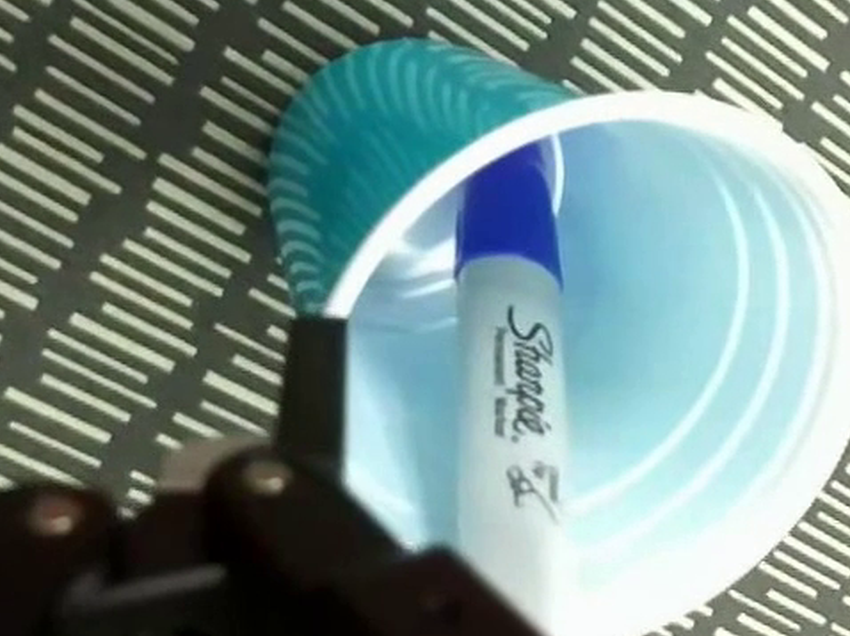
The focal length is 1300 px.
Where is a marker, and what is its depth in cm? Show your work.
Position in the image: (514, 397)
Edges: (465, 391), (564, 391)
Size in pixels = 564 − 465 = 99 px
Actual size ≈ 1.8 cm
Distance from the camera = focal length × actual size / size in pixels = 1300 × 1.8 / 99 = 23.6 cm
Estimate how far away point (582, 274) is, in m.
0.262
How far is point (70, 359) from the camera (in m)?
0.305
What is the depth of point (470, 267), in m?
0.251
